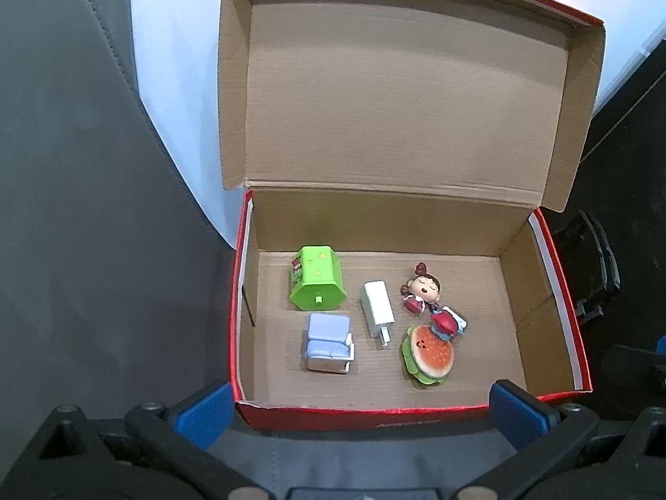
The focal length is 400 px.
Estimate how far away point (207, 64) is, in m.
0.337
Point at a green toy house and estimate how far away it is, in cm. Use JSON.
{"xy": [318, 284], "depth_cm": 38.3}
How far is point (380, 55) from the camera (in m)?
0.304
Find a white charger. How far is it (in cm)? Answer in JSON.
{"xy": [378, 310], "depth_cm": 39.7}
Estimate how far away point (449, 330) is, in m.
0.388
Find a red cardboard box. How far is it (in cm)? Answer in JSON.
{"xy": [368, 415], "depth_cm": 28.7}
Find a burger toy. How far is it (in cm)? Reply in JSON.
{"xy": [428, 355], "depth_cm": 38.8}
